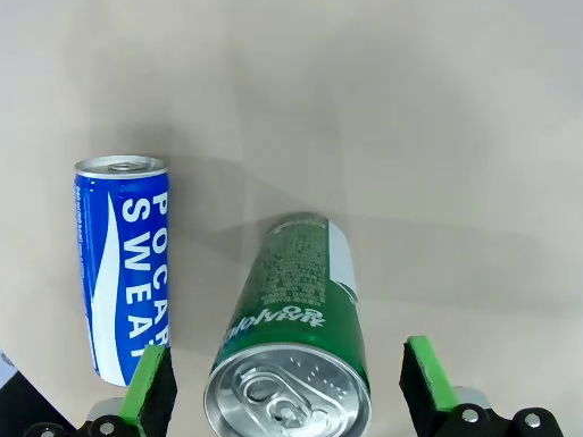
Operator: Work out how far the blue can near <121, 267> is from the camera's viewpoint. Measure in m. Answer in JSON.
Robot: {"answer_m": 0.199}
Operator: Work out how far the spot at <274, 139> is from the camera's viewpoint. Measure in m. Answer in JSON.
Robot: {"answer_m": 0.219}
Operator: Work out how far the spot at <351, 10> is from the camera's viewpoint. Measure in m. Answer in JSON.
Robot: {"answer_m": 0.196}
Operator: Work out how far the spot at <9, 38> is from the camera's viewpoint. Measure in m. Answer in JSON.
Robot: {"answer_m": 0.212}
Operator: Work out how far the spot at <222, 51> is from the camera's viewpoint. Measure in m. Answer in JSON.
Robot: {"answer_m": 0.207}
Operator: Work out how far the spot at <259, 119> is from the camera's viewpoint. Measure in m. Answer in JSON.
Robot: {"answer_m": 0.216}
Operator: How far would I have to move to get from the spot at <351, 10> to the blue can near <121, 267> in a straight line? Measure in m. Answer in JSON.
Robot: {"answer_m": 0.179}
